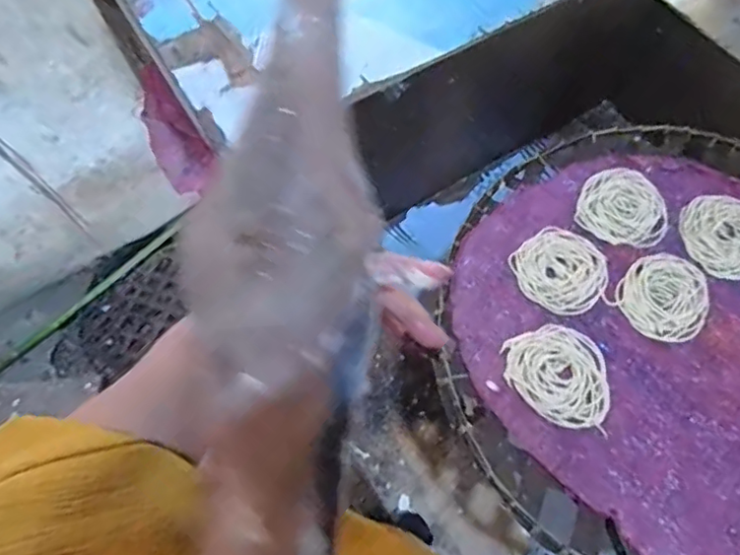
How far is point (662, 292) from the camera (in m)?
0.46
